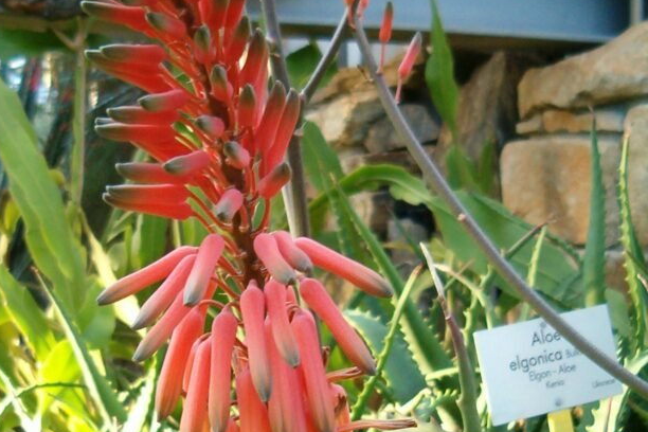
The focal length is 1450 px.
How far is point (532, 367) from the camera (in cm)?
86.3
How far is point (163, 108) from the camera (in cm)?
60.2
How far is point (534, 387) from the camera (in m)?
0.86
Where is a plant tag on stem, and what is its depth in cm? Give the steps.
Pixel: (544, 366)
Edge pixels: (484, 381), (613, 347)
Apparent size = √((613 - 484)² + (381 - 347)²) = 133 px
Actual size ≈ 7.9 cm
Depth = focal length × actual size / apparent size = 1450 × 7.9 / 133 = 86.1 cm
